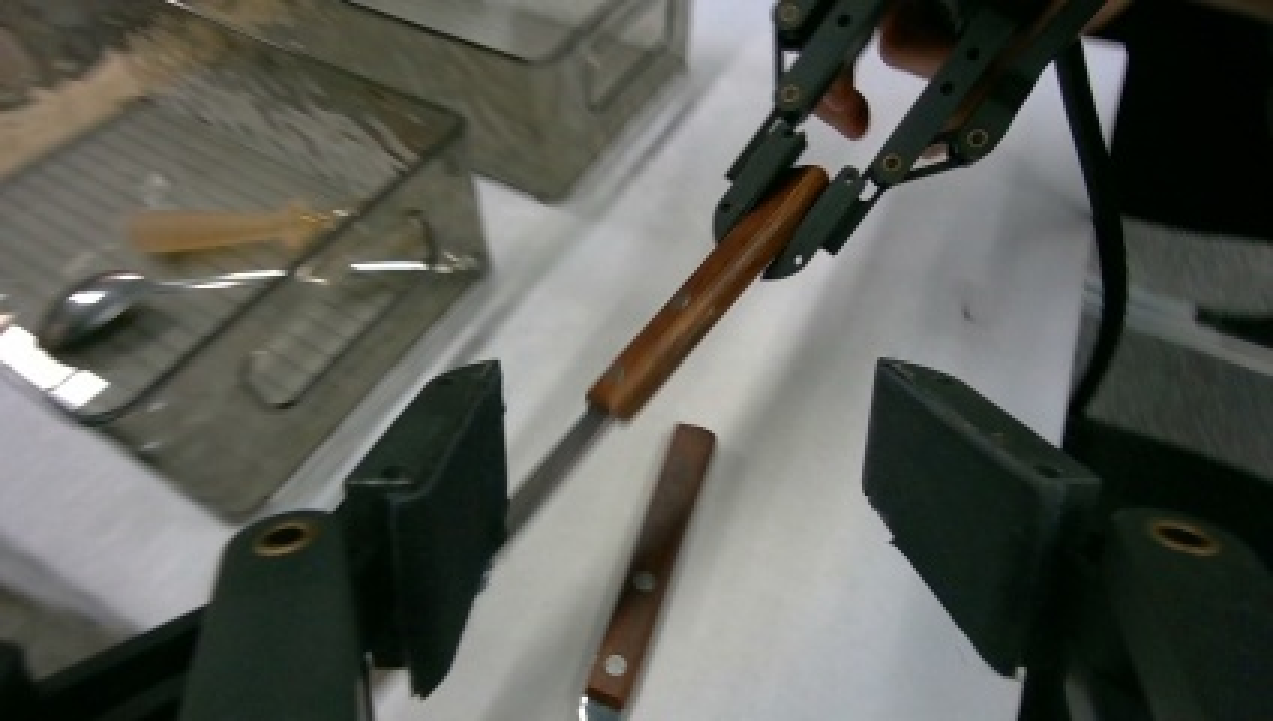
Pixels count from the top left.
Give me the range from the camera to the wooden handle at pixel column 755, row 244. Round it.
18 cm
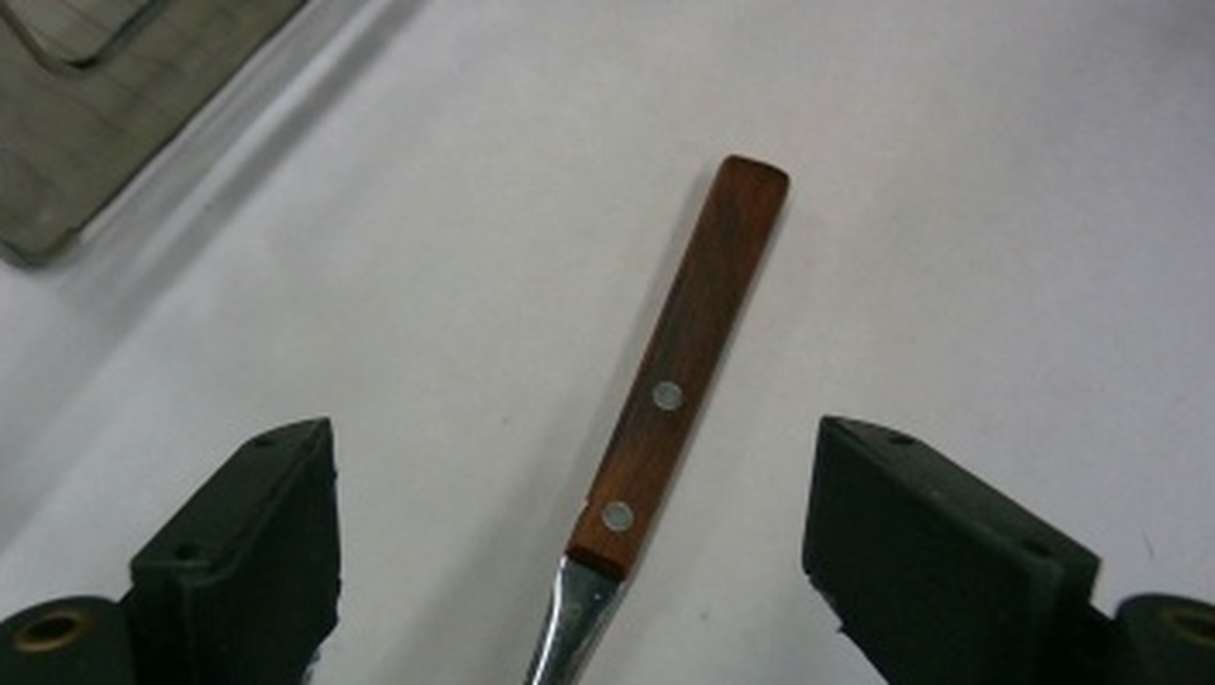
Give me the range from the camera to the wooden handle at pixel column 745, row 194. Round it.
17 cm
